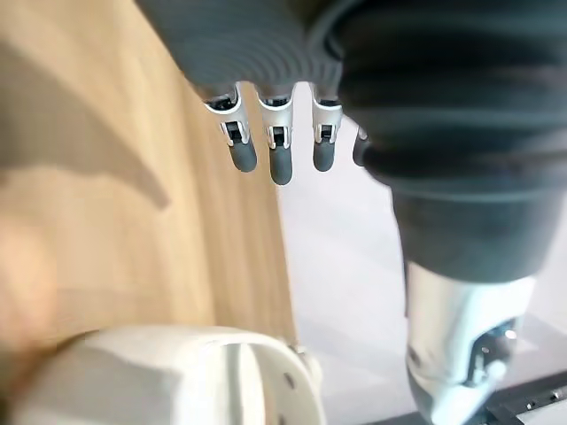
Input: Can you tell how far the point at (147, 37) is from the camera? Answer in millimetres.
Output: 139
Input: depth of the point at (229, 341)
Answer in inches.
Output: 3.7
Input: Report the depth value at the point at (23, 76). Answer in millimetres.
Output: 73
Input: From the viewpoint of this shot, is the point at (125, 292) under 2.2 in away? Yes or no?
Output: no
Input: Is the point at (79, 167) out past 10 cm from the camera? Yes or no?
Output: no
